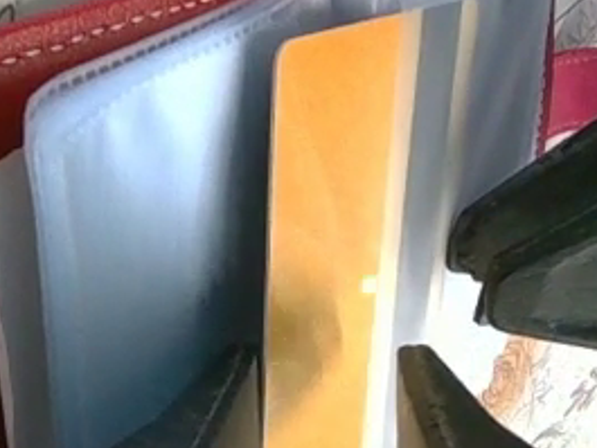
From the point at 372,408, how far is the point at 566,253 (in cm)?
4.8

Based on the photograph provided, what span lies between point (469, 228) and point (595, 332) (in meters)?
0.030

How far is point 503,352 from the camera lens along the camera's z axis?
0.253 metres

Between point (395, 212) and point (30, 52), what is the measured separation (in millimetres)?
74

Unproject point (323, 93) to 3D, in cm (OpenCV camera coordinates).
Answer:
(0.4, -1.8, 13.5)

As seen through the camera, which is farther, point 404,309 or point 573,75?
point 573,75

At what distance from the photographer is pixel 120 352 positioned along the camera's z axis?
0.121 metres

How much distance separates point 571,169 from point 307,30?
6.4 cm

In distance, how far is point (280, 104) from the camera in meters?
0.128

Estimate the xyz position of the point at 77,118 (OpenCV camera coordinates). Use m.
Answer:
(-0.023, -0.011, 0.104)

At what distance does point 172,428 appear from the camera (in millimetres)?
105

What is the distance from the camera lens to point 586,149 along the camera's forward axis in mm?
175

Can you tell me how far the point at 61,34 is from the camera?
109mm

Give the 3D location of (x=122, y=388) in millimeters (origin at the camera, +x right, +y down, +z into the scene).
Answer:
(-22, 21, 123)

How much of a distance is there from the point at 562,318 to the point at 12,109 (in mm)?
99

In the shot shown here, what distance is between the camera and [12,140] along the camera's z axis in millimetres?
107

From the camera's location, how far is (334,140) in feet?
0.460

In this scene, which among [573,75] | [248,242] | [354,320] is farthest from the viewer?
[573,75]

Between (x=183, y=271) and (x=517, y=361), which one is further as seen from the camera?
(x=517, y=361)

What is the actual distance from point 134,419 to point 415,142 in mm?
66

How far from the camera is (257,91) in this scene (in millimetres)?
129

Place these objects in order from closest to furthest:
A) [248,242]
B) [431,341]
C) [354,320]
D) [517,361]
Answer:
[248,242] < [354,320] < [431,341] < [517,361]

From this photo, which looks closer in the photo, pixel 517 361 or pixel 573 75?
pixel 573 75
